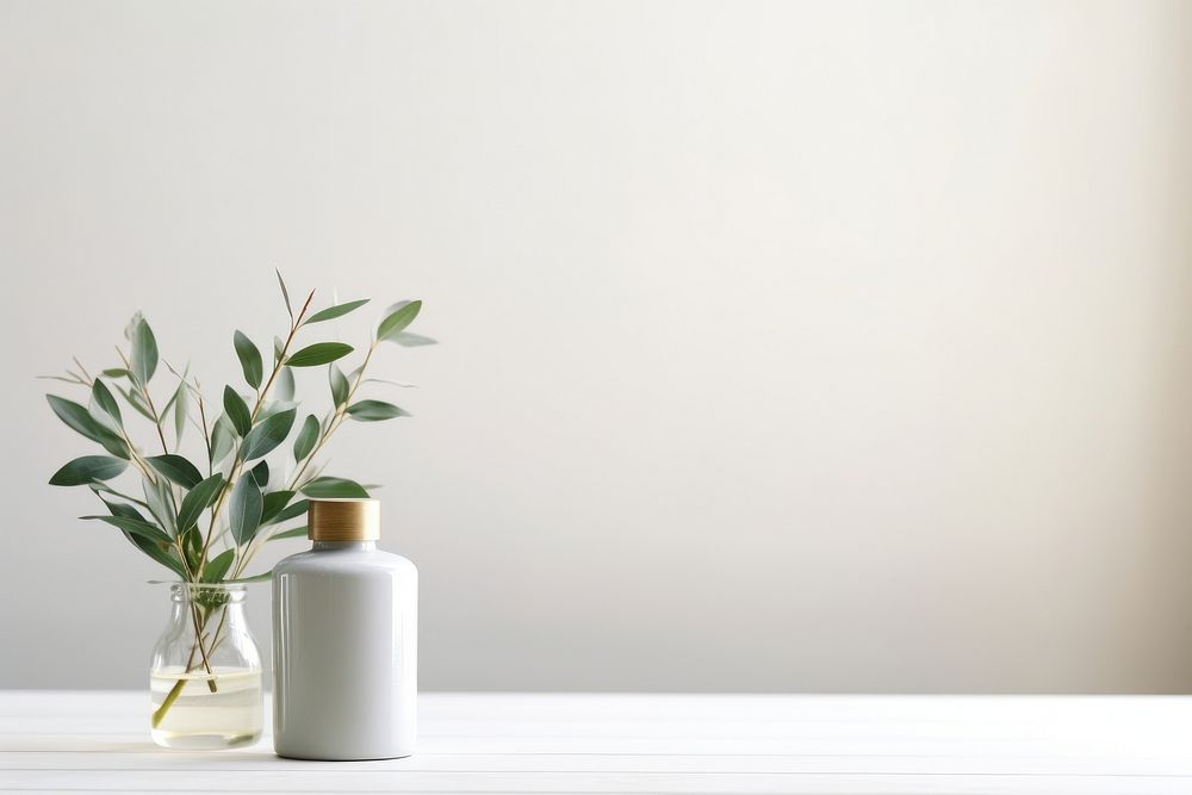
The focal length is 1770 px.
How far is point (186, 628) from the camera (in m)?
1.043
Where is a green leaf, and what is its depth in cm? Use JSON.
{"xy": [135, 527], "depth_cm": 104.9}
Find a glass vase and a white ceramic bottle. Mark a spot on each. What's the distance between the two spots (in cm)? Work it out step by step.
Glass vase: at (206, 671), depth ~ 104.2 cm
White ceramic bottle: at (345, 640), depth ~ 99.6 cm
Offset in the image plane ~ 9.1 cm
Depth offset = 104.2 - 99.6 = 4.6 cm
Total distance = sqrt(offset in the image plane**2 + depth offset**2) = sqrt(9.1**2 + 4.6**2) = 10.2 cm
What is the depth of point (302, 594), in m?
1.000
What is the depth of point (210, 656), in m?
1.041
